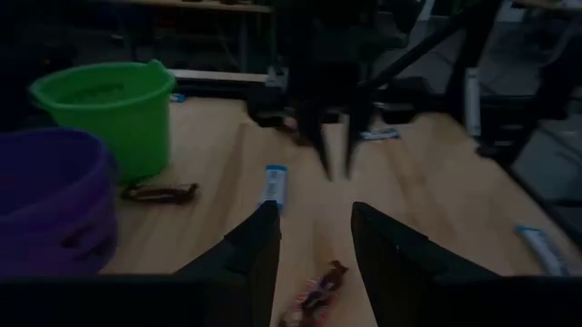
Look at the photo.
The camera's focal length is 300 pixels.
Depth reading at pixel (x=105, y=163)? Tell me briefly. 28.3 cm or so.
Depth reading at pixel (x=374, y=299)? Tell me briefly. 8.5 cm or so.
Depth reading at pixel (x=125, y=161)? Tell me briefly. 39.3 cm or so.
Depth reading at pixel (x=81, y=43)? Tell me briefly. 375.7 cm or so.
Depth reading at pixel (x=457, y=238)? Tell me briefly. 37.5 cm or so.
Depth reading at pixel (x=83, y=232)? Tell me briefly. 27.0 cm or so.
Say how far pixel (x=341, y=301) is from pixel (x=125, y=161). Tell me briefly. roughly 32.4 cm
